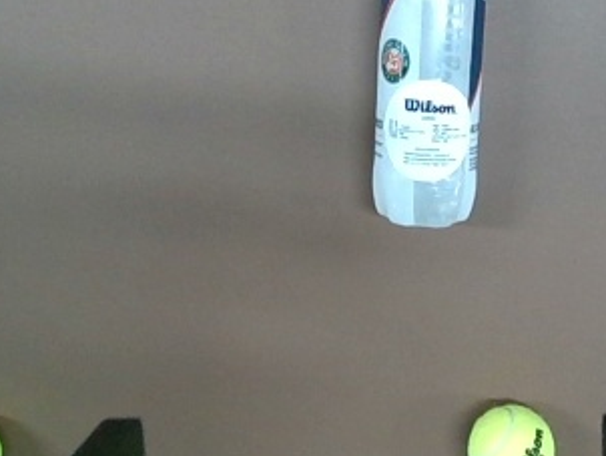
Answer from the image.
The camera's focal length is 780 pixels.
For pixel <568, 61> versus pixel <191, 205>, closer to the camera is pixel <568, 61>.
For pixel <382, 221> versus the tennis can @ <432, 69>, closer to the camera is the tennis can @ <432, 69>.
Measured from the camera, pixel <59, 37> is 633 mm away.
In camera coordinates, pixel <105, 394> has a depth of 712 mm.
